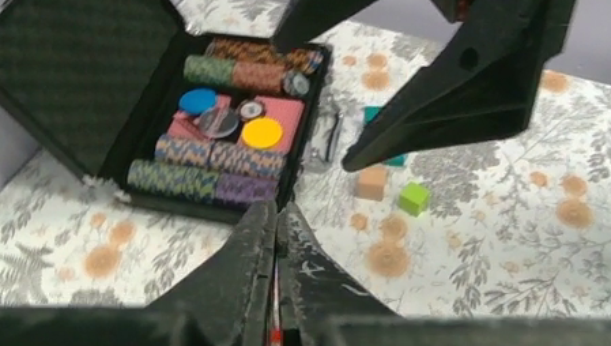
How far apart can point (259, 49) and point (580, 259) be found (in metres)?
0.474

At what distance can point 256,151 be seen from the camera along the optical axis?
682 millimetres

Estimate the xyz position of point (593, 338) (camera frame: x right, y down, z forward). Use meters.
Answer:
(0.017, 0.009, 0.035)

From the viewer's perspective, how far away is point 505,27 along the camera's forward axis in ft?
0.617

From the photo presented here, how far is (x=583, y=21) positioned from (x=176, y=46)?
0.557m

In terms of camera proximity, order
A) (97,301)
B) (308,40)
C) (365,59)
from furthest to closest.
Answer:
(365,59)
(97,301)
(308,40)

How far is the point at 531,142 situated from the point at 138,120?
0.494 meters

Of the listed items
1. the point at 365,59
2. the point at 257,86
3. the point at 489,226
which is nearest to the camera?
the point at 489,226

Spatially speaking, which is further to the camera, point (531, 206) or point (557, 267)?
point (531, 206)

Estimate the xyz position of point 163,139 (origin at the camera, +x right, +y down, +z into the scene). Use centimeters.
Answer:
(-17.1, -4.1, 69.9)

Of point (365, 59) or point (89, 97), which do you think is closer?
point (89, 97)

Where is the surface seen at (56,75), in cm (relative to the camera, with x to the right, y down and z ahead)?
(-27.8, -10.9, 63.6)

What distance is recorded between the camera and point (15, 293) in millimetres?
629

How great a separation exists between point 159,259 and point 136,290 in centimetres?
4.2

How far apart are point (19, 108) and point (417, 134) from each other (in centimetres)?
48.0

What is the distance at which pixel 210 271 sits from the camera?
0.097 m

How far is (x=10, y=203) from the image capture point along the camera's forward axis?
0.703 metres

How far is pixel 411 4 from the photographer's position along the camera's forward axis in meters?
0.862

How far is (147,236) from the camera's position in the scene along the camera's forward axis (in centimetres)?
67.0

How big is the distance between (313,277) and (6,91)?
0.570 m

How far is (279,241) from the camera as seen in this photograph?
115 mm

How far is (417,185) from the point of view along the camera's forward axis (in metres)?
0.673

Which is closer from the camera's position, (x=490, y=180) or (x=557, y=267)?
(x=557, y=267)
